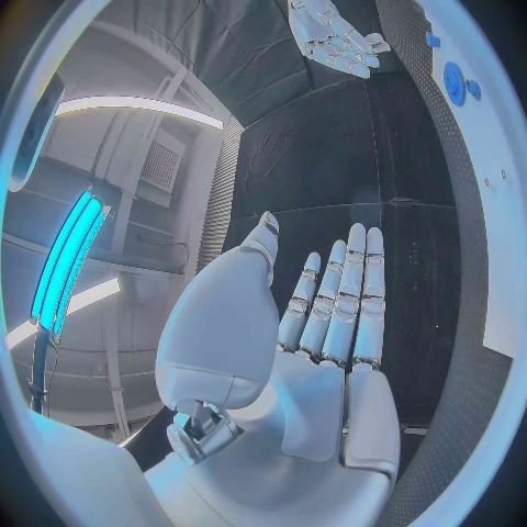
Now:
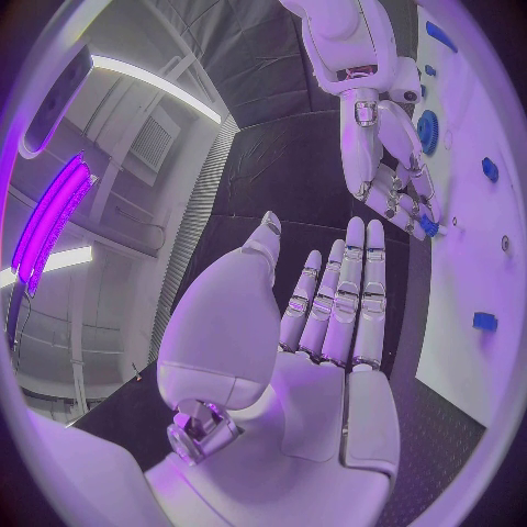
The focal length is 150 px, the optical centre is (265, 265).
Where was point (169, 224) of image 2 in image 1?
[191, 239]
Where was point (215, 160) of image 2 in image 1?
[226, 166]
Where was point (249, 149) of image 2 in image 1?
[259, 145]
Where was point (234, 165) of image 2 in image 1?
[246, 164]
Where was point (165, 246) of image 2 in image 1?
[190, 261]
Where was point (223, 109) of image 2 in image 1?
[224, 113]
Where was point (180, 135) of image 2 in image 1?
[187, 151]
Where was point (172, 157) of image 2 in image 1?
[183, 174]
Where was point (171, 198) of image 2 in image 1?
[189, 213]
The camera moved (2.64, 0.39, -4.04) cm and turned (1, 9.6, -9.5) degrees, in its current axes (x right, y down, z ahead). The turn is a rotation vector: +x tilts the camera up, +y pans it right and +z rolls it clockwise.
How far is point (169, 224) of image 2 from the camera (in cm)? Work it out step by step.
Same point in image 1: (191, 239)
Lens distortion: too large to triangulate
Estimated depth ≈ 143.8 cm
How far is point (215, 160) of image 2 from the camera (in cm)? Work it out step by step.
Same point in image 1: (226, 166)
Lens distortion: too large to triangulate
Estimated depth ≈ 128.4 cm
